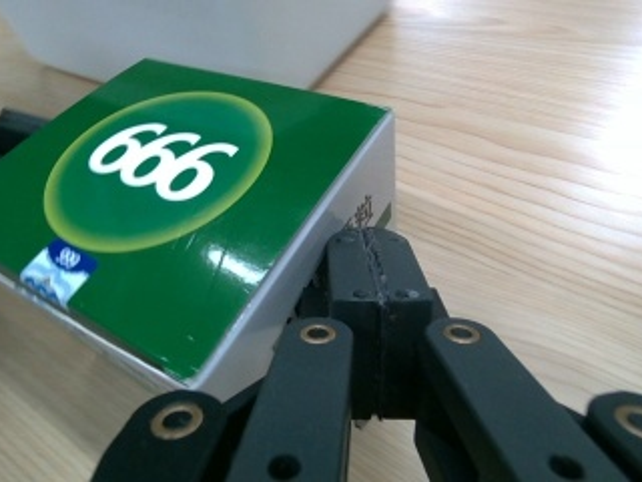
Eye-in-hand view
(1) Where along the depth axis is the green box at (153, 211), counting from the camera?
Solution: 10.8 cm
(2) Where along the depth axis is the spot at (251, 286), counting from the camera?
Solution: 9.4 cm
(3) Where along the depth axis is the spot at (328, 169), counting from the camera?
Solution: 10.0 cm
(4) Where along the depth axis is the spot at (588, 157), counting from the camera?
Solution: 18.3 cm
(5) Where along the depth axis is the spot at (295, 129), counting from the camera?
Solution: 12.3 cm
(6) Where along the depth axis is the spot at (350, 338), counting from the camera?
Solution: 7.0 cm
